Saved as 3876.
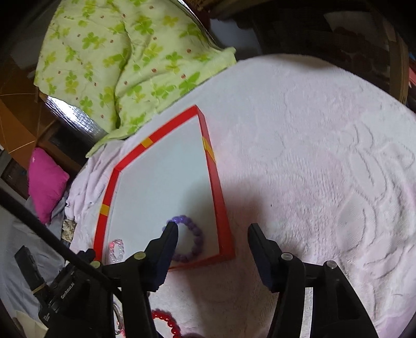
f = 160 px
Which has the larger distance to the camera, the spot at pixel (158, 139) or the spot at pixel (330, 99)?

The spot at pixel (158, 139).

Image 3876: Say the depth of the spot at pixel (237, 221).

Around 15.8 cm.

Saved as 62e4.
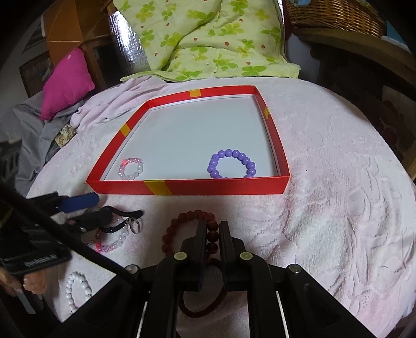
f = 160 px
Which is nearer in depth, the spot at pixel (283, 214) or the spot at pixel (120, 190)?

The spot at pixel (283, 214).

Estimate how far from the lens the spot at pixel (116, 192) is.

Around 19.6 cm.

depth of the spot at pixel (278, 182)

Around 14.8 cm.

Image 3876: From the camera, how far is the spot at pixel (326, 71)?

Around 19.4 cm.

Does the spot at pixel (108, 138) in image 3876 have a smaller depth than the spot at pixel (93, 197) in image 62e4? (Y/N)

N.

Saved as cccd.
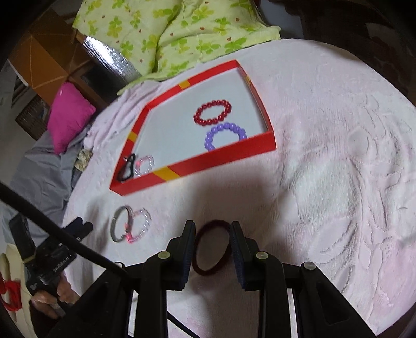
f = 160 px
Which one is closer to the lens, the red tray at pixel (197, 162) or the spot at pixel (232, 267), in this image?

The spot at pixel (232, 267).

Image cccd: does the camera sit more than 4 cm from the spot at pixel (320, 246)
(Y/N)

Y.

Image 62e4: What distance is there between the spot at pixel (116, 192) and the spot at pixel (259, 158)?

Around 20.1 cm.

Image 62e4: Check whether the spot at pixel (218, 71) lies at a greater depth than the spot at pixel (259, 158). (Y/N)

Y.

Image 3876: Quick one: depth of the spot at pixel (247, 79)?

Around 30.5 cm.

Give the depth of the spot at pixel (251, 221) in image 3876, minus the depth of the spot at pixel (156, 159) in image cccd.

-10.3 cm.

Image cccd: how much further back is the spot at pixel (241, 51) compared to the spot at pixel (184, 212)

Around 21.3 cm.

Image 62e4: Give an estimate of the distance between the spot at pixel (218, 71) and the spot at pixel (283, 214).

Around 61.0 cm.

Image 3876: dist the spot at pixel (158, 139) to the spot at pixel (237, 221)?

Around 25.5 cm.

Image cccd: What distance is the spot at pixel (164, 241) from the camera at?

Around 17.6 cm.

